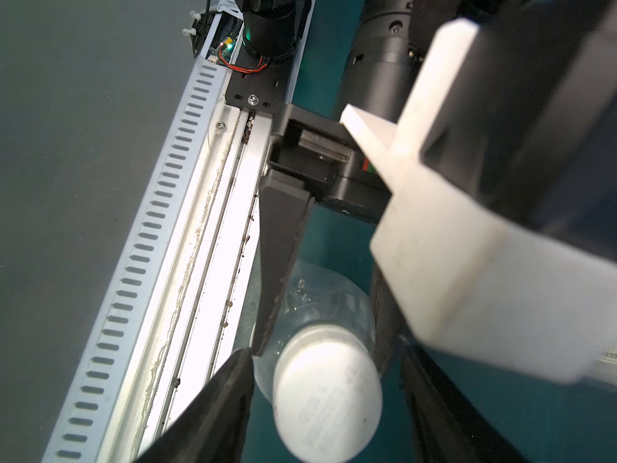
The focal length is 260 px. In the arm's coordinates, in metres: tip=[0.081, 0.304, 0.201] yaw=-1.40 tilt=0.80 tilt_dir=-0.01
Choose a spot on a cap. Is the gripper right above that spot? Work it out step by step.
Cap: at (326, 391)
Spot straight below the gripper: (324, 365)
Error right in the image ≈ -0.001 m
Error up in the image ≈ -0.006 m
Image right, in the arm's axes = (cos(yaw), sin(yaw)) = (cos(-1.40), sin(-1.40)) = (0.170, -0.985)
Image up, in the arm's axes = (-sin(yaw), cos(yaw)) = (0.985, 0.170)
Move = error right × image right + error up × image up = -0.001 × (0.170, -0.985) + (-0.006) × (0.985, 0.170) = (-0.006, 0.000) m
New position = tip + move = (0.081, 0.304) + (-0.006, 0.000) = (0.075, 0.304) m
Distance to move = √((-0.006)² + 0.000²) = 0.006 m
Lined up (within 0.02 m)? 0.006 < 0.02, so yes
